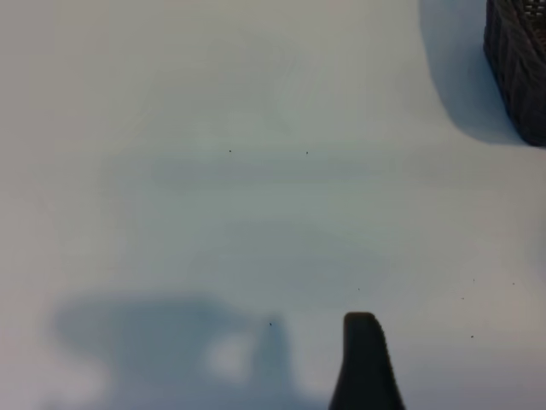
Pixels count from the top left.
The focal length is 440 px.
Between pixel (197, 215) and pixel (393, 47), the one that comes first in depth is pixel (197, 215).
